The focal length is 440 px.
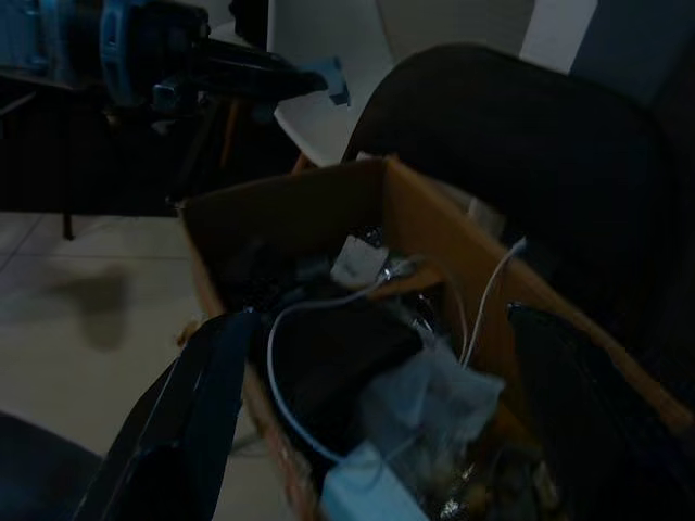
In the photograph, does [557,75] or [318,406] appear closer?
[318,406]

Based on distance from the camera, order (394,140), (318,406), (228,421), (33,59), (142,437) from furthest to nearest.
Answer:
(394,140) > (318,406) > (33,59) > (228,421) > (142,437)

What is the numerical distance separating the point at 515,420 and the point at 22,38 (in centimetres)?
51.8

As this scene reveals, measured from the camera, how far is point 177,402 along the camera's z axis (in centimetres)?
7.2

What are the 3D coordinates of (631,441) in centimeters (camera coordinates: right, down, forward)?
(4.3, 2.8, 6.6)

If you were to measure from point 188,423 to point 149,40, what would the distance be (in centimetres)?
23.7

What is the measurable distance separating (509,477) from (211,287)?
0.355 m

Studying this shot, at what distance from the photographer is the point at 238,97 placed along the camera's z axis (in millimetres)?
268

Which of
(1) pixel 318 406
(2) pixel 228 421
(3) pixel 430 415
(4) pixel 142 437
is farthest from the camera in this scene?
(3) pixel 430 415

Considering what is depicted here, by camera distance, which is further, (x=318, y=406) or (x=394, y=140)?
(x=394, y=140)

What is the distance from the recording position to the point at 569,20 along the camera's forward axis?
54.2 centimetres

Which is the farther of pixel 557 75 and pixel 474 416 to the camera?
pixel 557 75

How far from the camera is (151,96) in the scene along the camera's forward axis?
0.829 ft

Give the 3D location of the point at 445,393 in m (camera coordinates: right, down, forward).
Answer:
(0.098, 0.135, 0.436)

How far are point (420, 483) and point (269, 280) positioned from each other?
0.264 meters

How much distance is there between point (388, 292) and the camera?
0.552 meters

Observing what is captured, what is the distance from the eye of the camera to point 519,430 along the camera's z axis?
0.471 meters

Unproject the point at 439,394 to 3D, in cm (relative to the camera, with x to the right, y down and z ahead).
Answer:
(9.2, 13.5, 43.4)

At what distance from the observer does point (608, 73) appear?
1.840 feet

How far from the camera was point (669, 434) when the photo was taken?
2.61 inches

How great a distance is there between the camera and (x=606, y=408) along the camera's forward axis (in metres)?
0.071

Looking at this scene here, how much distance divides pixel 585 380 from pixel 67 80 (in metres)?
0.278
